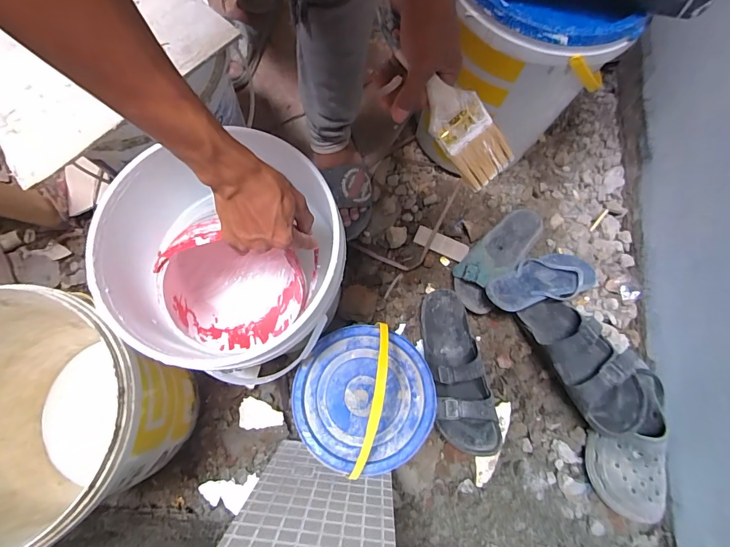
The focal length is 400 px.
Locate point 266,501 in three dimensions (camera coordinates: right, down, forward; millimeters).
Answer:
(-128, 298, 517)

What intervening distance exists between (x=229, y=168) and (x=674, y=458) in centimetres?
78.7

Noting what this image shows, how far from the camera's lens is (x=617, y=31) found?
1.720ft

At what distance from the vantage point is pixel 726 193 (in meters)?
0.629

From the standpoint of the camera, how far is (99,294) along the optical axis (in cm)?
46.1

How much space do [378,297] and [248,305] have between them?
26.3 cm

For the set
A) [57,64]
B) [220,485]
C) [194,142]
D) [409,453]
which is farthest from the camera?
[220,485]

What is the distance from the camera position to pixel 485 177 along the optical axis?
1.438 ft

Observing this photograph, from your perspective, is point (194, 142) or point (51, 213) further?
point (51, 213)

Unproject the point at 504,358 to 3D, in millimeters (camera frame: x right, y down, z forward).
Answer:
(267, 163, 758)

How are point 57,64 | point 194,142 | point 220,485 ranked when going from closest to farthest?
1. point 57,64
2. point 194,142
3. point 220,485

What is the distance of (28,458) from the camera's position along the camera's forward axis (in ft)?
2.183

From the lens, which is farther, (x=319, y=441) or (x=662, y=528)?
(x=662, y=528)

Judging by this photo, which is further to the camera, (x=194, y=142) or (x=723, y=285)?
(x=723, y=285)

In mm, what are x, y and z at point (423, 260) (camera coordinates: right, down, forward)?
(121, -28, 826)

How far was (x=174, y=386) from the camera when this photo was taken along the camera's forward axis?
663 mm

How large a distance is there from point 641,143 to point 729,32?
0.210 metres

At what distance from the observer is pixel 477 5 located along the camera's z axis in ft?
1.713

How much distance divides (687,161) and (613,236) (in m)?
0.182

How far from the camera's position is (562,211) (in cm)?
85.9

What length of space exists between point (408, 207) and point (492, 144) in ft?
1.399

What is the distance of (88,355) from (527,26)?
906 mm

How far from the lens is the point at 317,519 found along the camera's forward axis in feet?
1.610
